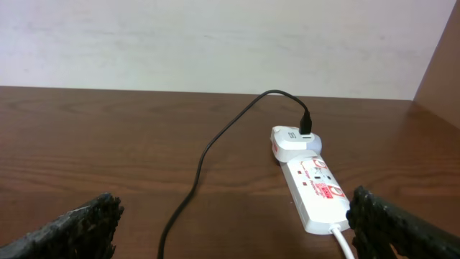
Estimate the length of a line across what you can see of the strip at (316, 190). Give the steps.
Actual span: about 6.6 cm
Edge pixels: (294, 200), (338, 182)
Apparent span = sqrt((338 - 294)^2 + (200 - 182)^2) = 48 px
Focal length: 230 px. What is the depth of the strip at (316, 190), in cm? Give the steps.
Distance from the camera = focal length * actual span / apparent span = 230 * 6.6 / 48 = 31.6 cm
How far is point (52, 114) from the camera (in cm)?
48.8
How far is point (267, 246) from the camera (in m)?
0.26
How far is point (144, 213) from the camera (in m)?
0.29
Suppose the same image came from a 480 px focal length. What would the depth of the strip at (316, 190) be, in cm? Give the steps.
Distance from the camera = focal length * actual span / apparent span = 480 * 6.6 / 48 = 66.0 cm
